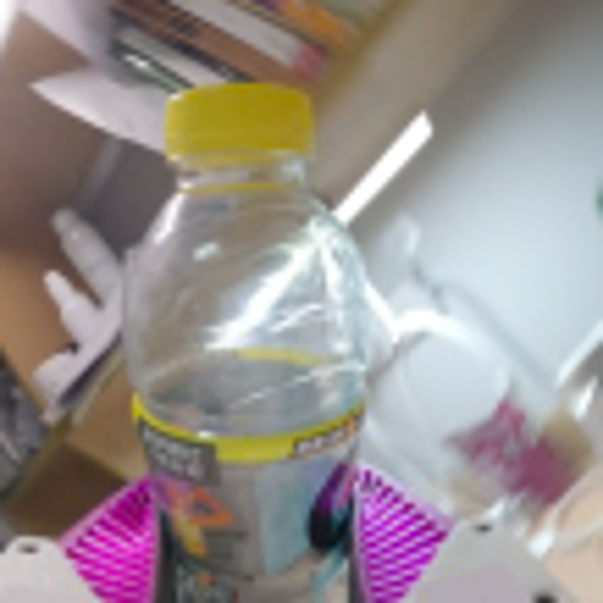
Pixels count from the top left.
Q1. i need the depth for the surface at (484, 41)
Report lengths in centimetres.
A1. About 58.4 centimetres

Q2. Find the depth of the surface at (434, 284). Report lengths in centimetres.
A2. About 69.6 centimetres

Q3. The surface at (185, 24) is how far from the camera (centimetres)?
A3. About 36.1 centimetres

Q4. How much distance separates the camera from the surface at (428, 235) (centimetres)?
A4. About 68.7 centimetres

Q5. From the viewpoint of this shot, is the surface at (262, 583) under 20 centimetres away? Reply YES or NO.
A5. YES

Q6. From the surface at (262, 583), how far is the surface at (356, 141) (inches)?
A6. About 15.3 inches

